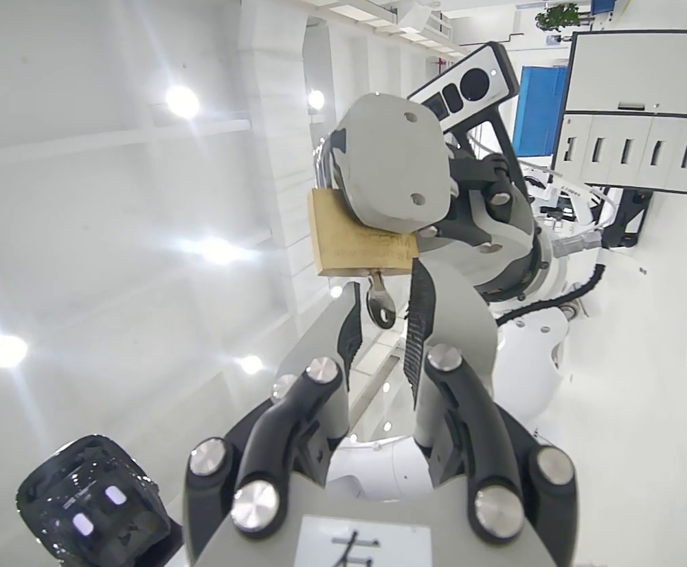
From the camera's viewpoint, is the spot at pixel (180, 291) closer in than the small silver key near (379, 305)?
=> No
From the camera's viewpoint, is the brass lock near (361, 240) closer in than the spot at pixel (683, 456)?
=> Yes
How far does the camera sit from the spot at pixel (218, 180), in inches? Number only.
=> 137.4
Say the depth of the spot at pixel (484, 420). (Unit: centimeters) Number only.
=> 7.4
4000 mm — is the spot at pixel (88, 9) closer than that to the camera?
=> Yes
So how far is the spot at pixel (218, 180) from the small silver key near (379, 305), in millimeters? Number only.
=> 3764
